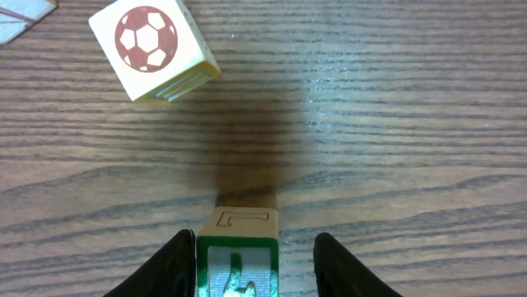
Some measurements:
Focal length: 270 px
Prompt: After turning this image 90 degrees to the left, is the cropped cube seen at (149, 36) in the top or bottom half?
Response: bottom

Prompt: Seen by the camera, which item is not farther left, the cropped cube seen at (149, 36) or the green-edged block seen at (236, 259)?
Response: the green-edged block

